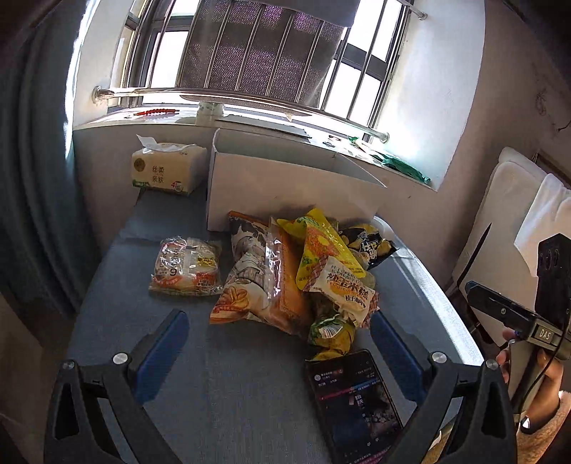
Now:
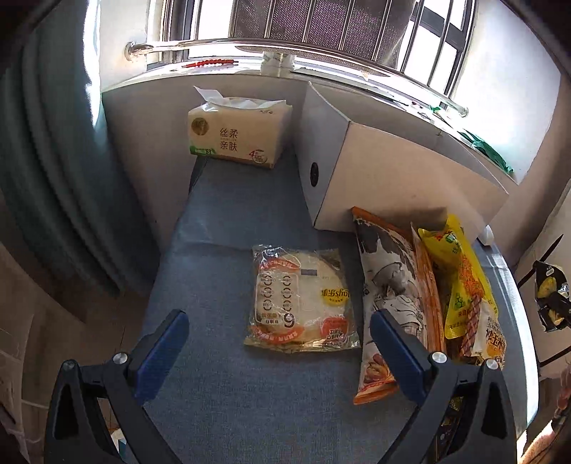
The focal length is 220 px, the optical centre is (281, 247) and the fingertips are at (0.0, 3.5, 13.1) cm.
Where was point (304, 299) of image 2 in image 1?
[185, 262]
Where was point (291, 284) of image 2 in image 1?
[178, 253]
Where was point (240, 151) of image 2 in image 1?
[165, 183]
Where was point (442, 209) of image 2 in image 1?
[312, 206]
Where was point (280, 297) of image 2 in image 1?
[170, 260]
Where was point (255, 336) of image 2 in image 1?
[153, 282]
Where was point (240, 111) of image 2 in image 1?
[166, 153]
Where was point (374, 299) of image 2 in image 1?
[235, 263]
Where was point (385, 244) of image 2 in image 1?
[244, 228]
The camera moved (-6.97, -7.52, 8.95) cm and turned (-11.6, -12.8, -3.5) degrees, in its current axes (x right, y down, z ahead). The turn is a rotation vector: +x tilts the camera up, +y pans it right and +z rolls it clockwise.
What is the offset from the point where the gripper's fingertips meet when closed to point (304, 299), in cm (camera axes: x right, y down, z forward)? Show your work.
In image 1: (185, 262)
Lens distortion: small
Without the rotation = (185, 262) rotated by (11.6, 12.8, 3.5) degrees = (239, 213)
Shift in y = 213 - 299 = -86 px
Pixels from centre = 213 - 247 = -34 px
Depth = (focal length * move down - pixels from centre * move ahead) / shift = (220 * (-7.52) - (-34) * 8.95) / (-86) = (-1654.4 - (-304.3)) / (-86) = -1350.1 / (-86) = 15.7 cm
Right of the camera = (x - centre x) * depth / focal length = (304 - 281) * 15.7 / 220 = 1.6 cm
Down from the camera = (y - centre y) * depth / focal length = (299 - 247) * 15.7 / 220 = 3.7 cm
From the fingertips = (right, down, depth) - fingertips = (1.6, 3.7, 15.7) - (0.0, 3.5, 13.1) = (1.6, 0.2, 2.6) cm
Is that point where the fingertips would close? no
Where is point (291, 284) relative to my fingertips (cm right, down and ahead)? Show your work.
In image 1: (178, 253)
Lens distortion: small
Without the rotation = (178, 253) rotated by (11.6, 12.8, 3.5) degrees = (233, 205)
Shift in y = 205 - 284 = -79 px
Pixels from centre = 205 - 247 = -42 px
Depth = (focal length * move down - pixels from centre * move ahead) / shift = (220 * (-7.52) - (-42) * 8.95) / (-79) = (-1654.4 - (-375.9)) / (-79) = -1278.5 / (-79) = 16.2 cm
Right of the camera = (x - centre x) * depth / focal length = (291 - 281) * 16.2 / 220 = 0.7 cm
Down from the camera = (y - centre y) * depth / focal length = (284 - 247) * 16.2 / 220 = 2.7 cm
From the fingertips = (right, down, depth) - fingertips = (0.7, 2.7, 16.2) - (0.0, 3.5, 13.1) = (0.7, -0.8, 3.1) cm
Is that point where the fingertips would close? no
